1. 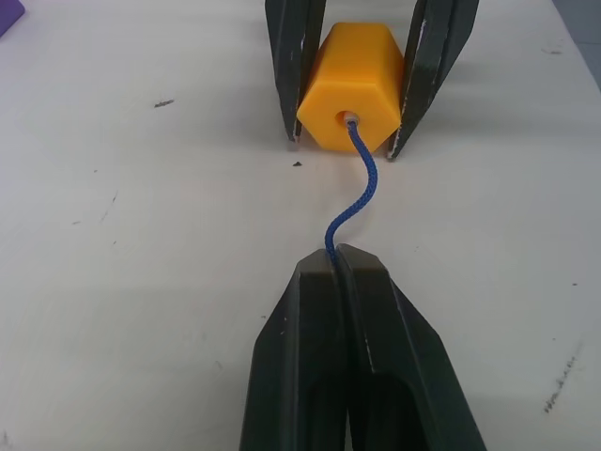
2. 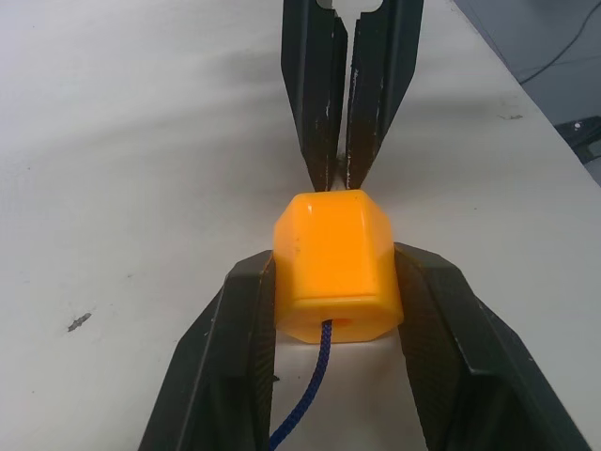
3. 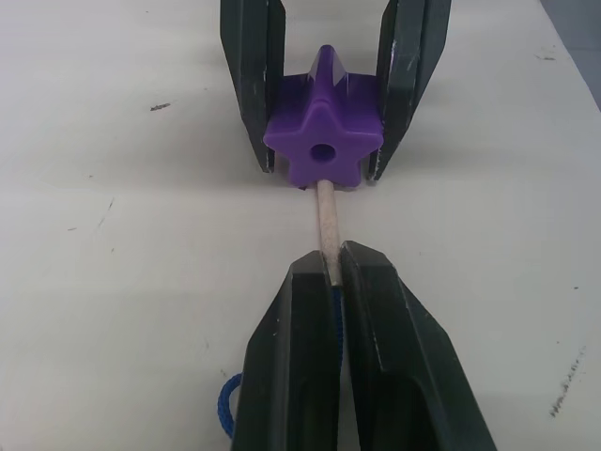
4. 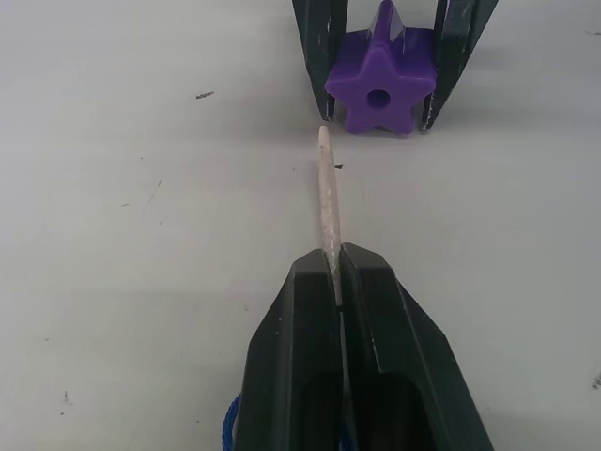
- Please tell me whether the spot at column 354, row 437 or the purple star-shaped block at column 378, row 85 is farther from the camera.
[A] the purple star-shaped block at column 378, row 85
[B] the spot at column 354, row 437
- A
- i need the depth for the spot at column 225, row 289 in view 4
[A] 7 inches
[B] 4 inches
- B
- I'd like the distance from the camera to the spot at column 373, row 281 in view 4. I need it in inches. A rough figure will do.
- 3 inches.
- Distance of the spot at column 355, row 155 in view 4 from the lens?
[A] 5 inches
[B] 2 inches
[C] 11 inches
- A
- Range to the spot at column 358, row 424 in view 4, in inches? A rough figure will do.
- 3 inches.
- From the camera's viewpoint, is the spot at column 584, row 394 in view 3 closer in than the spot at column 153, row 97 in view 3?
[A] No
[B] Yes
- B
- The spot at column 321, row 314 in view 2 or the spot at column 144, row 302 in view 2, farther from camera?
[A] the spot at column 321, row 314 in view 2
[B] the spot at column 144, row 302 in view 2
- B
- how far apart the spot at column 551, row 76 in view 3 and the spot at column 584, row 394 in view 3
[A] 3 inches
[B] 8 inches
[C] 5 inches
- C
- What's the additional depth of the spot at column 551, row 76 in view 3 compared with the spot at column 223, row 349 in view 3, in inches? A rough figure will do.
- 2 inches.
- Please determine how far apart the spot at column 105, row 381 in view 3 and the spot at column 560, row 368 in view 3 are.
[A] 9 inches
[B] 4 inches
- B
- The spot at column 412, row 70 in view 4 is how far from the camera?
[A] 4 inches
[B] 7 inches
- A
